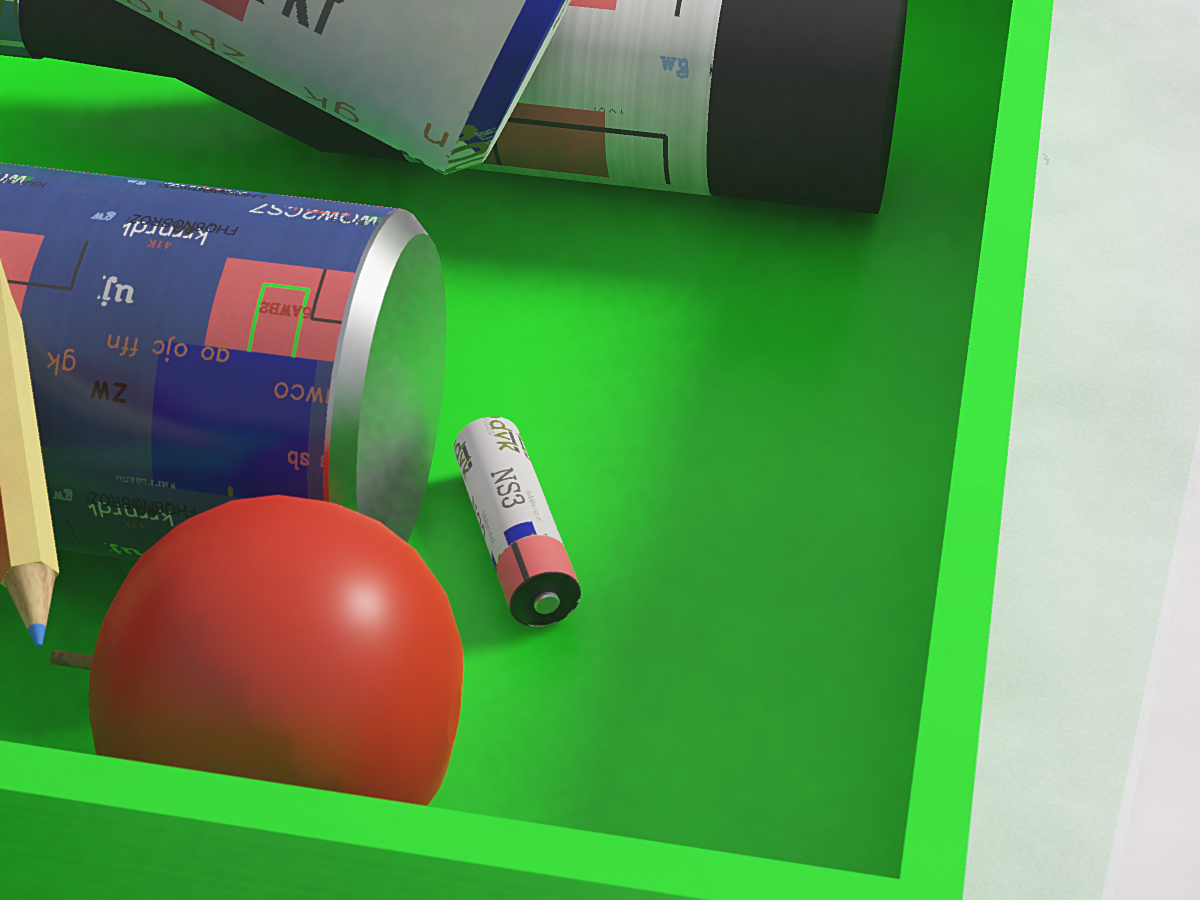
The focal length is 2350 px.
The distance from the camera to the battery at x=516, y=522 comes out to 461 millimeters.
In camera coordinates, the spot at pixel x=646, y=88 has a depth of 538 millimeters.
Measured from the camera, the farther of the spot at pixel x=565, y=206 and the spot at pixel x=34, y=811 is the spot at pixel x=565, y=206.
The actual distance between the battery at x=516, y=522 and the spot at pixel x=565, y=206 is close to 134 millimeters.
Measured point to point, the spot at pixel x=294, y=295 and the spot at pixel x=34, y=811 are 123 millimeters apart.
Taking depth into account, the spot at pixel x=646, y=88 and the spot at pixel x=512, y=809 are 190 millimeters apart.
